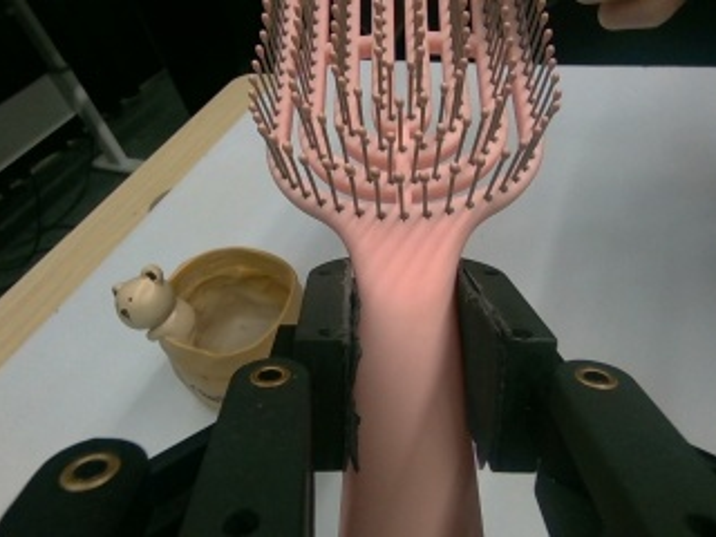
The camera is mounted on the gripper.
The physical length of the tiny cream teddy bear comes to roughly 3.5 cm.
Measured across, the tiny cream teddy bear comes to 2.3 cm.
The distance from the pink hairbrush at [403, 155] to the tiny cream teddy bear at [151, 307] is 17.0 cm.
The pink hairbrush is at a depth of 9.4 cm.
